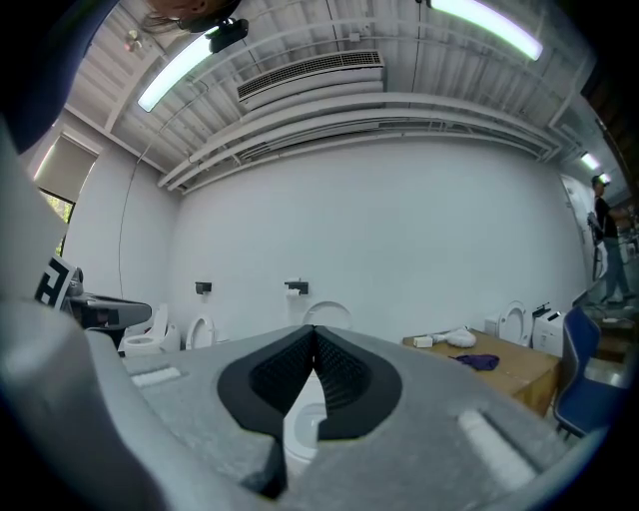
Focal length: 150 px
Prompt: Let me know the depth of pixel (328, 153).
Response: Depth: 1.44 meters.

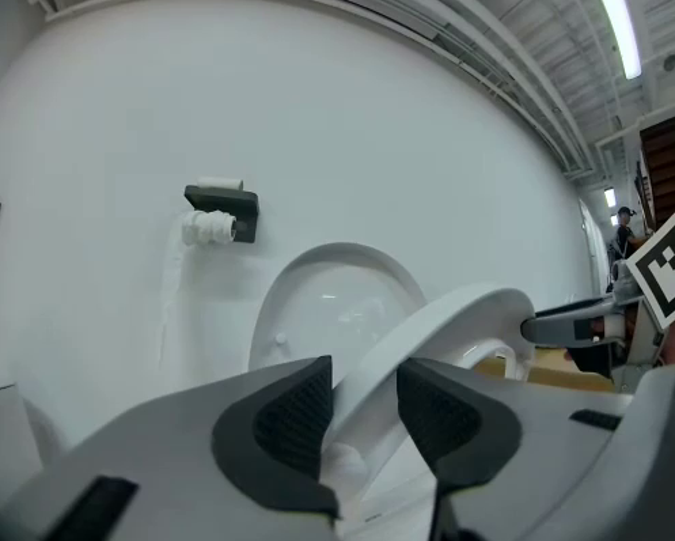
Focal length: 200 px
Prompt: Let me know the depth of pixel (197, 294).
Response: Depth: 0.46 meters.

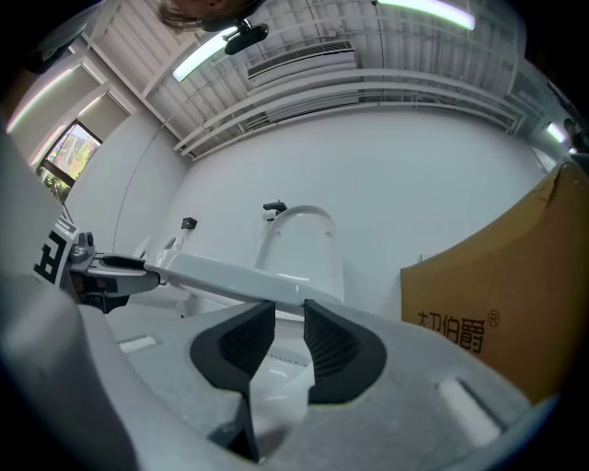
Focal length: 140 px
Prompt: Let me know the depth of pixel (304, 189).
Response: Depth: 1.08 meters.

